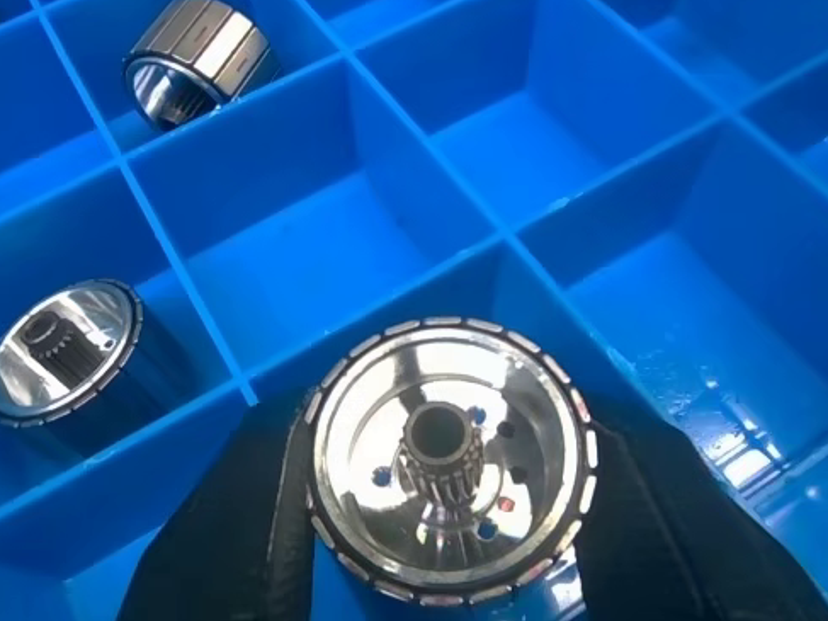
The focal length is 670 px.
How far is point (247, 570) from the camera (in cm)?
6.7
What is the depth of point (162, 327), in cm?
13.3
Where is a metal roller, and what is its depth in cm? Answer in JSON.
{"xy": [204, 55], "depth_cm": 14.9}
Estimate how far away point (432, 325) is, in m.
0.096
